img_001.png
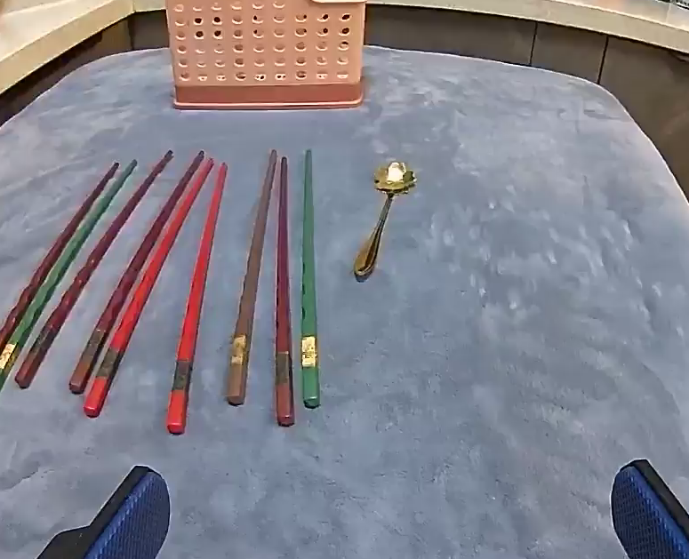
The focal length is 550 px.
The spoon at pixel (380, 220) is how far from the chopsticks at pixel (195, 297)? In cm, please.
13.3
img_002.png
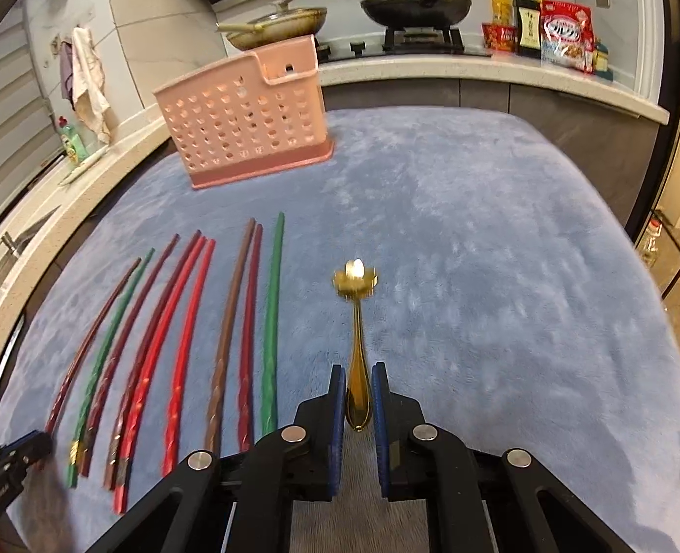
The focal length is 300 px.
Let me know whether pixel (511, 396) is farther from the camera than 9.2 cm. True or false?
True
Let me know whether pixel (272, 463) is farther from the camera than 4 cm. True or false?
True
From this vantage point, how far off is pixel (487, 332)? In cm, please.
15.4
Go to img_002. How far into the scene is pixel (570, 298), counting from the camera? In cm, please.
15.7
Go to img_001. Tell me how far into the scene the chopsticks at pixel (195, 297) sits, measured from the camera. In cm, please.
30.1
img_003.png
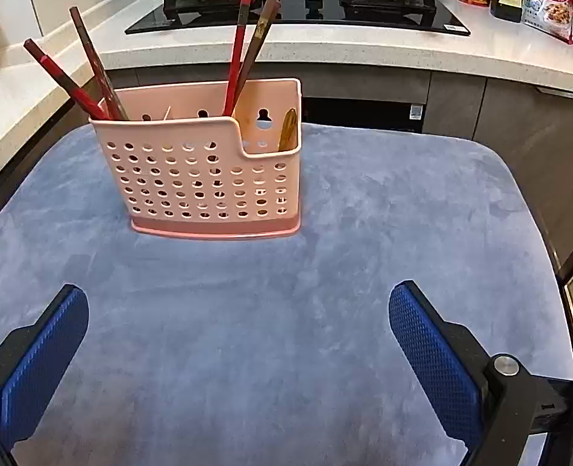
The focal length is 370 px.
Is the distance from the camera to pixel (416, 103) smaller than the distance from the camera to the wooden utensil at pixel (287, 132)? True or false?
False
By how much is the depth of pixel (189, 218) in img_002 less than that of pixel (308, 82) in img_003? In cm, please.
36.0
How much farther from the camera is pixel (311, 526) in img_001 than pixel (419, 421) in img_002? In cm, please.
12.3
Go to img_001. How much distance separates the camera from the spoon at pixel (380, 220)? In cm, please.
36.2
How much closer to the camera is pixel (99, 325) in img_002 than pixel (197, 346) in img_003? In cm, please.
8.8
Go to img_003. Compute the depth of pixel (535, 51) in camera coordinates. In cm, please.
59.9
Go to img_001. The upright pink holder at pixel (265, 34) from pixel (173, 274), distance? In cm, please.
25.8
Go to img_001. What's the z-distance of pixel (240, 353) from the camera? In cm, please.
27.1
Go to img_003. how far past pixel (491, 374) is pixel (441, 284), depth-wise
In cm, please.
27.1
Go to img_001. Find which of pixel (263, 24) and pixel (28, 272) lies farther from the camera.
pixel (263, 24)
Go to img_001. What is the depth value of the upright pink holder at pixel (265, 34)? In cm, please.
45.9
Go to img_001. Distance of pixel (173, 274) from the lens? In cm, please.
32.3
